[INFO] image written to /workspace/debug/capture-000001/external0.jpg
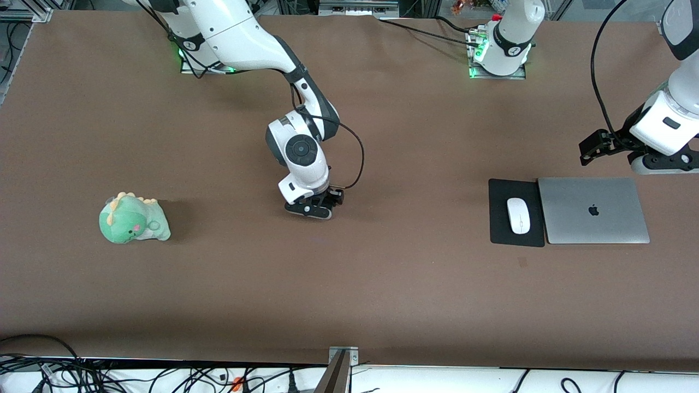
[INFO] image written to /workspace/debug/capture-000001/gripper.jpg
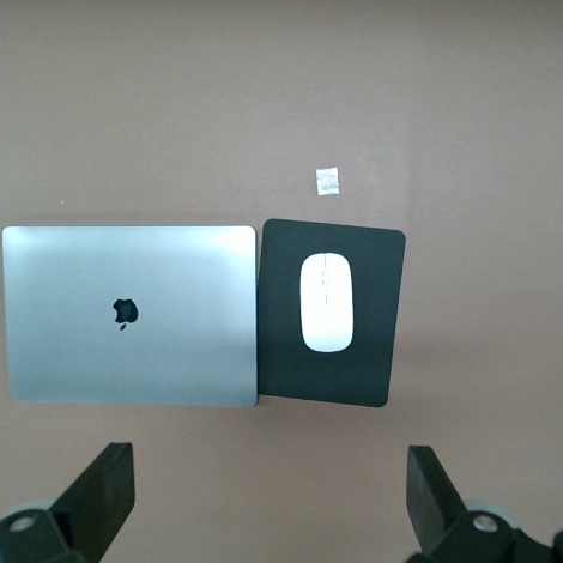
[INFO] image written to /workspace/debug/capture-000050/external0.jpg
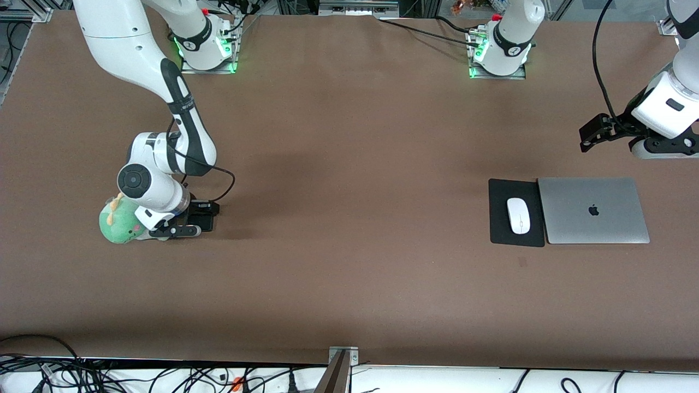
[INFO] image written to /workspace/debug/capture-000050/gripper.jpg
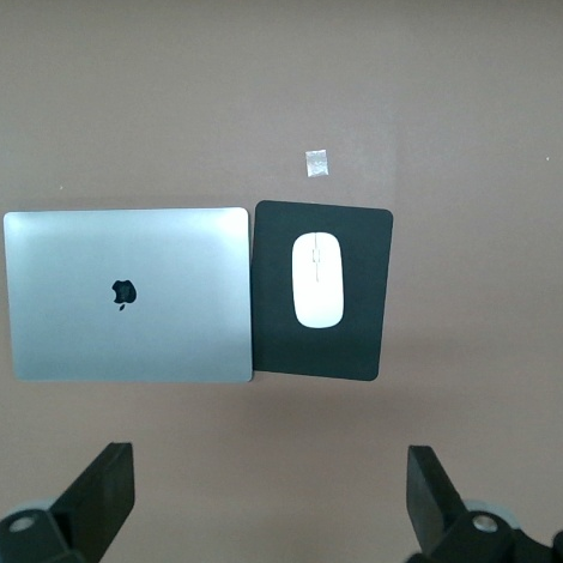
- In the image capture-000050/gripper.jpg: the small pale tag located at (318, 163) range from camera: 0.542m.
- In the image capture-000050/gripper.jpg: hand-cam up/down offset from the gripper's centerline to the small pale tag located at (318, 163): Up: 0.165m.
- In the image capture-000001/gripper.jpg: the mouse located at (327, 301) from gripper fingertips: 0.371m.
